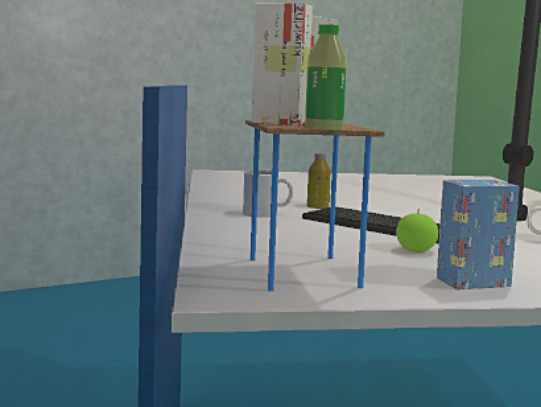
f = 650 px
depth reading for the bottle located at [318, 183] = 5 ft
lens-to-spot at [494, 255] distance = 3 ft
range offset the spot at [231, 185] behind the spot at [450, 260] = 3 ft
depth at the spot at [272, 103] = 3 ft
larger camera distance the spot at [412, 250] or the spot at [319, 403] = the spot at [319, 403]
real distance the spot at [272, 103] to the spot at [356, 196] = 3 ft
